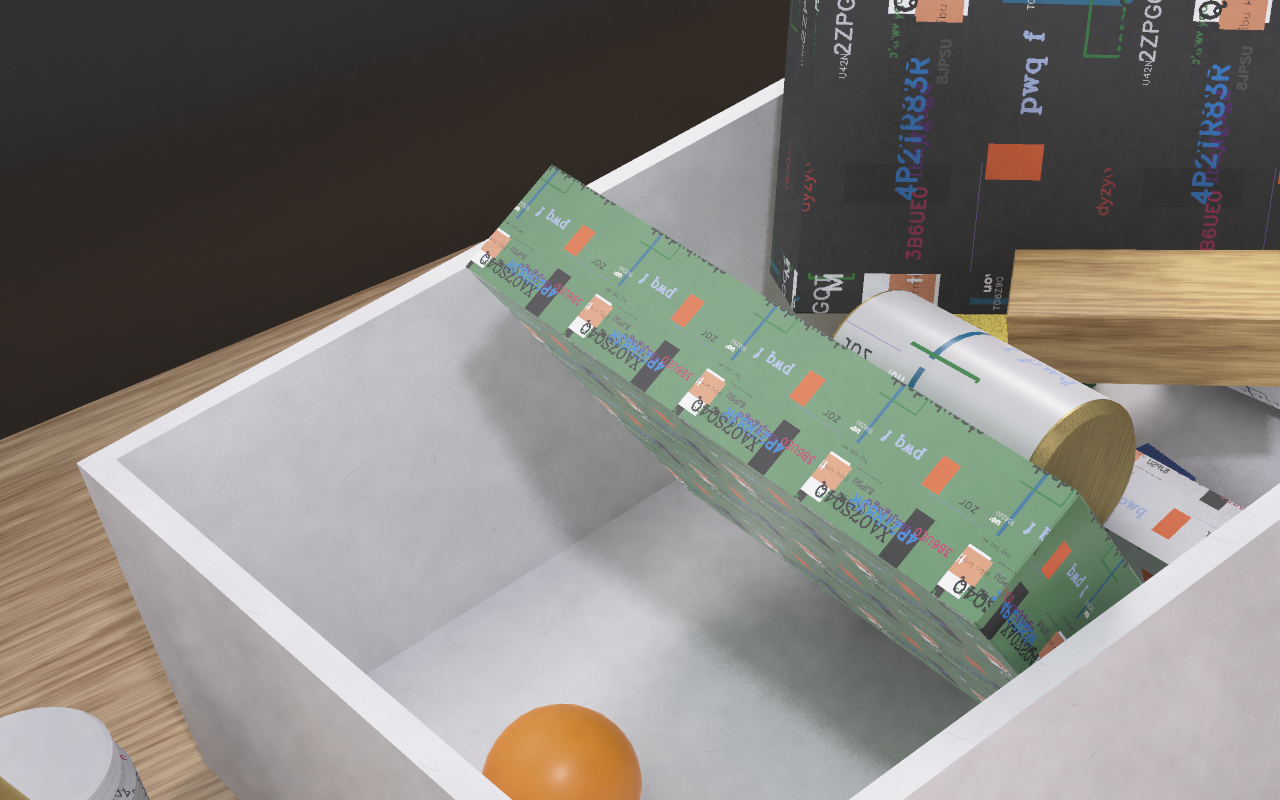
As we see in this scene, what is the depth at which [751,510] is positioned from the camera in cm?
88.4

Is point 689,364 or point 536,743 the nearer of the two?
point 689,364

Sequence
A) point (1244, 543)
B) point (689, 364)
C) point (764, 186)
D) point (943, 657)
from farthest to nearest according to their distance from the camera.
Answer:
1. point (764, 186)
2. point (943, 657)
3. point (689, 364)
4. point (1244, 543)

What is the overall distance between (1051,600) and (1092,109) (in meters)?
0.337

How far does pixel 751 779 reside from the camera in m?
0.923

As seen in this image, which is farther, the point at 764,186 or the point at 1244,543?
the point at 764,186

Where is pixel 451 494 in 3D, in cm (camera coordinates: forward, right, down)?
(102.4, -8.7, 4.4)

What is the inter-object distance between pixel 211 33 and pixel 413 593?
377mm

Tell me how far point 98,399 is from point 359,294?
0.542 feet

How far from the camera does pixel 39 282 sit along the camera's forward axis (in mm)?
1250

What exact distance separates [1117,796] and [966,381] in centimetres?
19.5

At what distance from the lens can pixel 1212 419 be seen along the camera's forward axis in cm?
106.1

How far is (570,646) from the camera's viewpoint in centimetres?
101.8

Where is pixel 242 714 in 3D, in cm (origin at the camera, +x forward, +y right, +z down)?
(89.3, -16.0, 12.6)

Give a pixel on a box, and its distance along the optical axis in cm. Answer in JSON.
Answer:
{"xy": [808, 442], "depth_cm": 74.8}

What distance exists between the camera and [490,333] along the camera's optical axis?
1.005m

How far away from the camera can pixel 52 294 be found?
4.123ft

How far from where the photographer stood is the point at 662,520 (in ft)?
3.553
